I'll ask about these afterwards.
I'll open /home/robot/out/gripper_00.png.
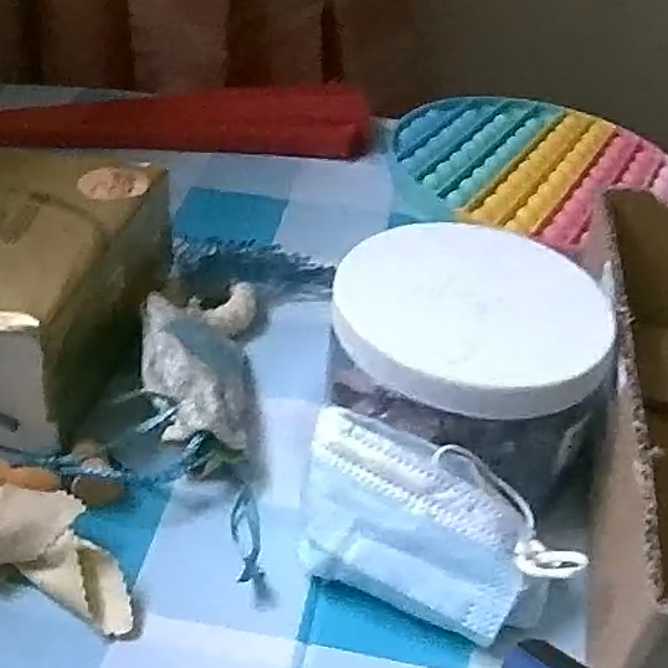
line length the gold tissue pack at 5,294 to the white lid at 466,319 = 0.155 meters
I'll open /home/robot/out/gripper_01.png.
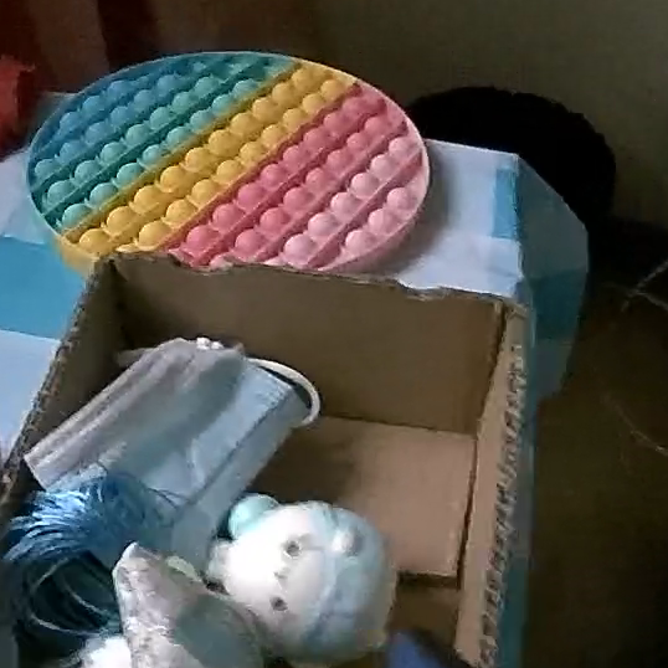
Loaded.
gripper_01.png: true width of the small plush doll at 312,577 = 0.053 meters
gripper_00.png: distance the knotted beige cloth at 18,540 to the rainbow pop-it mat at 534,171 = 0.372 meters
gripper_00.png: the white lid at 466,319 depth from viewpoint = 0.288 meters
